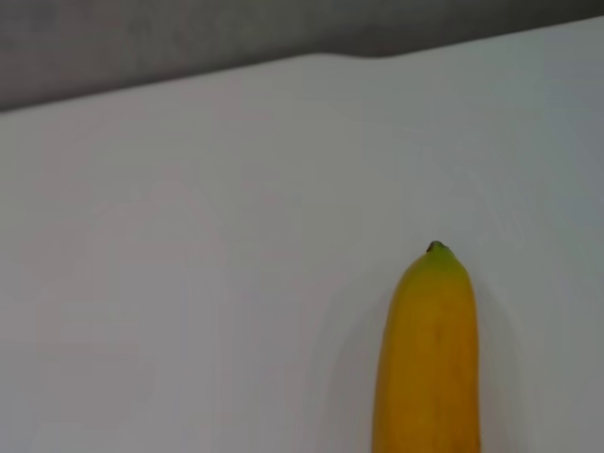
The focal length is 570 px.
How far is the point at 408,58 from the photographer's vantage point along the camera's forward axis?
402 millimetres

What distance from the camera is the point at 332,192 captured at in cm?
32.9

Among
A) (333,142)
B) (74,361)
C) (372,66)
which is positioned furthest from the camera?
(372,66)

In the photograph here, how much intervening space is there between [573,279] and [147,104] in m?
0.295

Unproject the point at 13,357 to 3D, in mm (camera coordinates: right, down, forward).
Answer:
(-136, 62, 280)

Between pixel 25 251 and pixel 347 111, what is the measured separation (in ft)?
0.699

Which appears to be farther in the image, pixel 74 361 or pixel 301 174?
pixel 301 174

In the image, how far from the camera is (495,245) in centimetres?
28.7

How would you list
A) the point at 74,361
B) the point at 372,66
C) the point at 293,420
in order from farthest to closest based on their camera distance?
the point at 372,66 > the point at 74,361 > the point at 293,420

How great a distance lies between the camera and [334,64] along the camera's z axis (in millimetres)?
408

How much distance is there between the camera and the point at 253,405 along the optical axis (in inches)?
9.73

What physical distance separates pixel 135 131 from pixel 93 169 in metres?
0.040

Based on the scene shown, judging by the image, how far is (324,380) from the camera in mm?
249

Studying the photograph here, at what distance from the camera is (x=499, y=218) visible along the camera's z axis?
29.8 cm

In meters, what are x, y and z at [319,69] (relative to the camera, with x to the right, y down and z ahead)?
(0.017, -0.113, 0.408)

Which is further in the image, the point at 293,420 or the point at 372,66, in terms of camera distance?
the point at 372,66

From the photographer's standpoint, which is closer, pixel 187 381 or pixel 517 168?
pixel 187 381

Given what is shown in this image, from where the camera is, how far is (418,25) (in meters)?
0.418

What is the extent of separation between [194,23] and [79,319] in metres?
0.214

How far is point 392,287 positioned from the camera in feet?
0.912

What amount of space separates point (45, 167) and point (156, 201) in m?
0.090

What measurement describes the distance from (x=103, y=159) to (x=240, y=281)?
148 mm

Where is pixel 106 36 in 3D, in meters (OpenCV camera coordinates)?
(-0.127, -0.129, 0.388)
